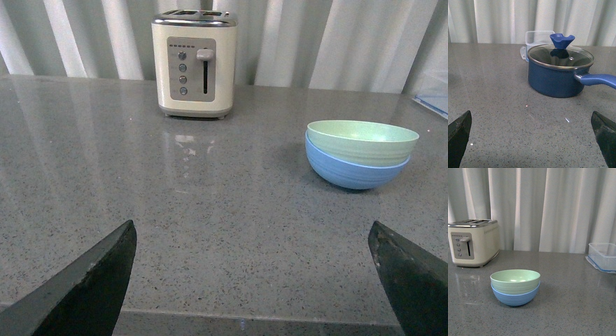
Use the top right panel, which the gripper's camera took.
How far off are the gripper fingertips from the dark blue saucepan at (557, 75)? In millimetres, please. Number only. 250
